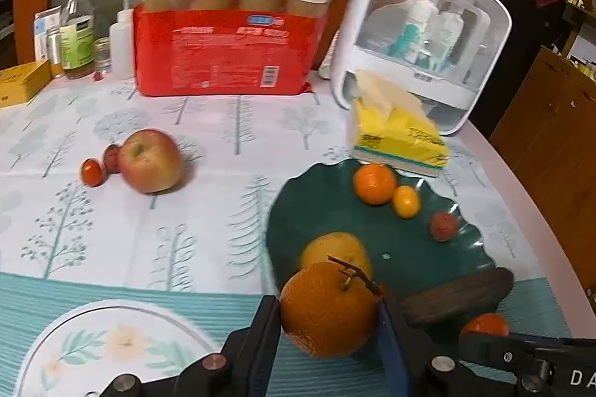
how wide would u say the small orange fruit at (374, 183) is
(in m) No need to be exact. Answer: Roughly 0.05 m
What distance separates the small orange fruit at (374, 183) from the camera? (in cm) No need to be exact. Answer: Roughly 32 cm
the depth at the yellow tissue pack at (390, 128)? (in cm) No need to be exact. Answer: Roughly 38 cm
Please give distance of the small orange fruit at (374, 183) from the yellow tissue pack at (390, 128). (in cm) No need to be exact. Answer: Roughly 10 cm
